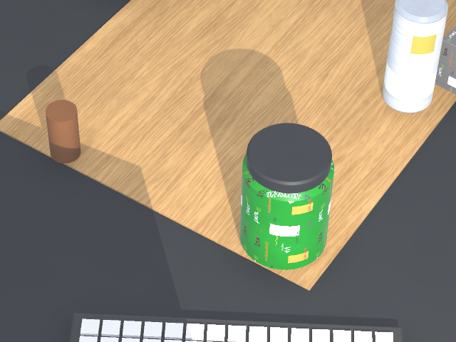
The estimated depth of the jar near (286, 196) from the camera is 122 cm.
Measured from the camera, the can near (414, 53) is 138 cm away.
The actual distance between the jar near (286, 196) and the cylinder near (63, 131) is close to 26 cm.
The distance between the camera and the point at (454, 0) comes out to 157 cm.
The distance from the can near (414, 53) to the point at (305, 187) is 24 cm.
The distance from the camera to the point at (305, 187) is 121 cm.
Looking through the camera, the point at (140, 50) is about 150 cm away.
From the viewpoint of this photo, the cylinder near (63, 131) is 135 cm away.
